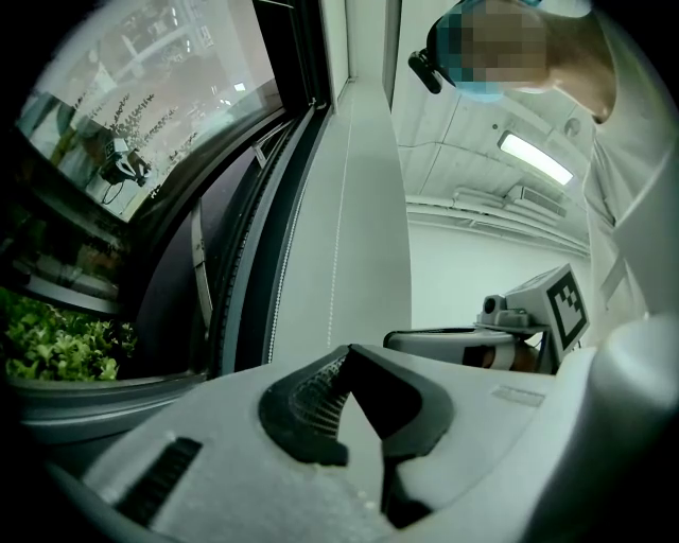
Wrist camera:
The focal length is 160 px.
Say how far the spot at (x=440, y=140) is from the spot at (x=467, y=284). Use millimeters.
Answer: ~1635 mm
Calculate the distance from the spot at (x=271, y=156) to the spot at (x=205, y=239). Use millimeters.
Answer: ~228 mm
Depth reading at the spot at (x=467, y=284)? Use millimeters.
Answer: ~1682 mm
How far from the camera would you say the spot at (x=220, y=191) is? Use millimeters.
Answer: ~324 mm
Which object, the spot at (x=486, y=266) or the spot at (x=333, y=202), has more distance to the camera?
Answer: the spot at (x=486, y=266)
